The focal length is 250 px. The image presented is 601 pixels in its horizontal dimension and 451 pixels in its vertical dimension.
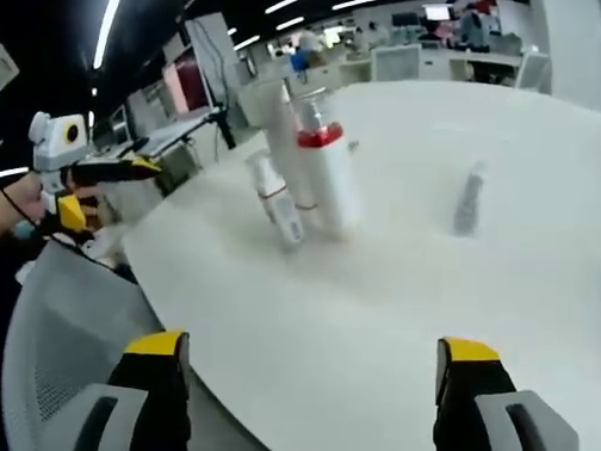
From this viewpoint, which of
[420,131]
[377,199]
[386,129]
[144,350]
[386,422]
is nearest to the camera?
[144,350]

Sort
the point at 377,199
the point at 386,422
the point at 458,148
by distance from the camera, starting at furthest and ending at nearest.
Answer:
the point at 458,148 > the point at 377,199 > the point at 386,422

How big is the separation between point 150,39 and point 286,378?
954mm

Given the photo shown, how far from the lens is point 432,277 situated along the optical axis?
21.3 centimetres

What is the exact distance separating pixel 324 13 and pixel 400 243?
20.129 ft

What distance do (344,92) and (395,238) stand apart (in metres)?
0.910

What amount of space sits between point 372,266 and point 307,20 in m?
6.153

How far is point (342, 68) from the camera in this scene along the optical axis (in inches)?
89.85

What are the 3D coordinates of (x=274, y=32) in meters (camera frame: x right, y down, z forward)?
(-0.602, -4.343, 4.448)

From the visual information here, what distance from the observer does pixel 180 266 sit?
350 mm

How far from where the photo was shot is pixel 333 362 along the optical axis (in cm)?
18.4

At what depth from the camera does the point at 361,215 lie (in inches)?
12.41

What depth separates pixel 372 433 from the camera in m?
0.127

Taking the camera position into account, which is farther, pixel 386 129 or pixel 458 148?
pixel 386 129

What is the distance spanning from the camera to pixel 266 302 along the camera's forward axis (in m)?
0.254

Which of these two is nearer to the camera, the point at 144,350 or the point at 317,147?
the point at 144,350

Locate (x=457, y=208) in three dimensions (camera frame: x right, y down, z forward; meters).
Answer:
(0.194, -0.021, 0.269)

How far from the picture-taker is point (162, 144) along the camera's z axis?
25.25 inches

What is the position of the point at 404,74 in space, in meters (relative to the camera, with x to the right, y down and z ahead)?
(0.794, -1.154, 1.556)

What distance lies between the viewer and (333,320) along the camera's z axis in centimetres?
21.6

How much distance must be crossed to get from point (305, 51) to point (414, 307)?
3229 millimetres

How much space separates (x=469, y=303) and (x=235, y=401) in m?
0.221

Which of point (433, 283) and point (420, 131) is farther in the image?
point (420, 131)
